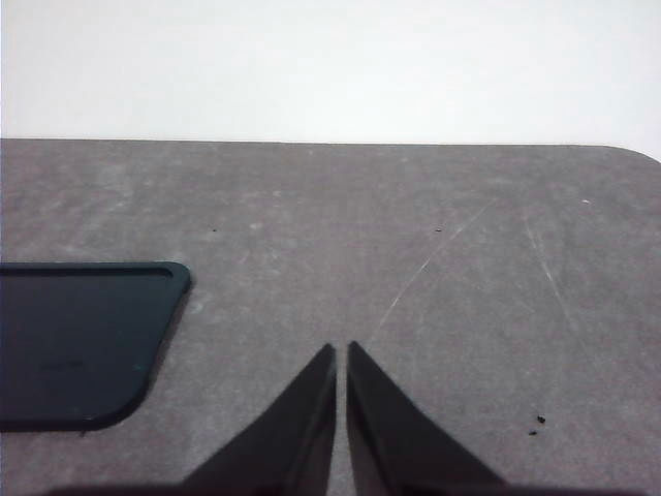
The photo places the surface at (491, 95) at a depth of 66.1cm.
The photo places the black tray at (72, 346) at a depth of 30.5cm.
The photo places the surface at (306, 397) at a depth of 9.2cm.
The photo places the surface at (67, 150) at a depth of 63.6cm.
